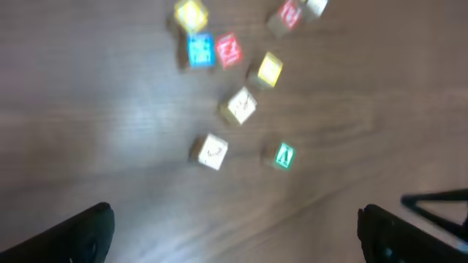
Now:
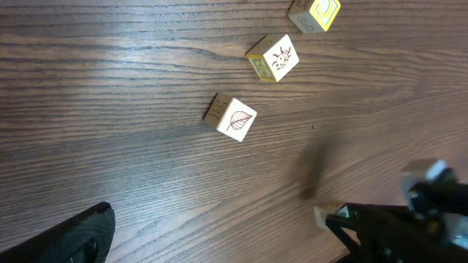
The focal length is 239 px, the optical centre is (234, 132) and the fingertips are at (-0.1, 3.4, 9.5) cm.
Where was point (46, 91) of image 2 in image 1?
[80, 141]
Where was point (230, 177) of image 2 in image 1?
[216, 203]
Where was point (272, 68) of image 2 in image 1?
[235, 115]
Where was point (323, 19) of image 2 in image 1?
[270, 79]
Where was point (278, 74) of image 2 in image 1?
[240, 119]
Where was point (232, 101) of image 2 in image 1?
[207, 139]
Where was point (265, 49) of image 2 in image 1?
[228, 102]
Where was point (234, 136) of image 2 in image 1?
[212, 166]
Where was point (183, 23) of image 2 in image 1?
[171, 89]
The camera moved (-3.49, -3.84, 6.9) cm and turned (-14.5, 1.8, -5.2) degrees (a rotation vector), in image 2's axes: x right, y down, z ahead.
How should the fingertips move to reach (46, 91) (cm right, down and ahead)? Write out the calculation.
Match in image 1: (80, 141)
Lens distortion: small
Corrected for the turn = (80, 141) rotated by (14.5, -1.8, 5.2) degrees = (67, 64)
Shift in y = 64 - 91 = -27 px
Pixels from centre = 64 - 132 = -68 px
Depth = (focal length * move down - pixels from centre * move ahead) / shift = (239 * (-3.84) - (-68) * 6.9) / (-27) = (-917.76 - (-469.2)) / (-27) = -448.56 / (-27) = 16.6 cm
Right of the camera ≈ -13.3 cm
Down from the camera ≈ -2.9 cm
Offset = (right, down, depth) - fingertips = (-13.3, -2.9, 16.6) - (-0.1, 3.4, 9.5) = (-13.2, -6.3, 7.1) cm
Would closing now pinch that exact spot? no
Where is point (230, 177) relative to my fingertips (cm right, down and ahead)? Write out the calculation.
Match in image 1: (216, 203)
Lens distortion: small
Corrected for the turn = (216, 203) rotated by (14.5, -1.8, 5.2) degrees = (206, 139)
Shift in y = 139 - 177 = -38 px
Pixels from centre = 139 - 132 = 7 px
Depth = (focal length * move down - pixels from centre * move ahead) / shift = (239 * (-3.84) - 7 * 6.9) / (-38) = (-917.76 - 48.3) / (-38) = -966.06 / (-38) = 25.4 cm
Right of the camera = (x - centre x) * depth / focal length = (230 - 234) * 25.4 / 239 = -0.4 cm
Down from the camera = (y - centre y) * depth / focal length = (177 - 132) * 25.4 / 239 = 4.8 cm
Offset = (right, down, depth) - fingertips = (-0.4, 4.8, 25.4) - (-0.1, 3.4, 9.5) = (-0.3, 1.4, 15.9) cm
Would closing now pinch that exact spot? no
